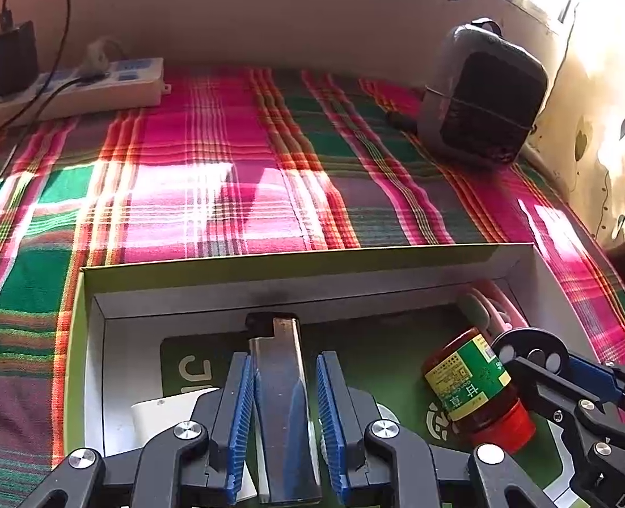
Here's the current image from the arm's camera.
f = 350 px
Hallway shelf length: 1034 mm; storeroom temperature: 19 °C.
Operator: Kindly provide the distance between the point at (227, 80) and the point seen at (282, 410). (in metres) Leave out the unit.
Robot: 0.331
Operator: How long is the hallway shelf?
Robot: 1034 mm
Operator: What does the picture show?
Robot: A robotic gripper with blue-lined fingers is around a shiny metallic object over an open box holding a jar and other items, on a bright plaid cloth.
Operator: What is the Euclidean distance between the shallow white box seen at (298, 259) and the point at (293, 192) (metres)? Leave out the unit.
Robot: 0.092
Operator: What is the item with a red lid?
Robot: A small labeled jar
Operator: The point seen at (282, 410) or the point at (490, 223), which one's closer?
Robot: point seen at (282, 410)
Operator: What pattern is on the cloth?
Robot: The cloth has a colorful plaid pattern with pink, green, orange and yellow stripes.
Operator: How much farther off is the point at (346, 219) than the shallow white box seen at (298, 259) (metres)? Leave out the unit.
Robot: 0.075
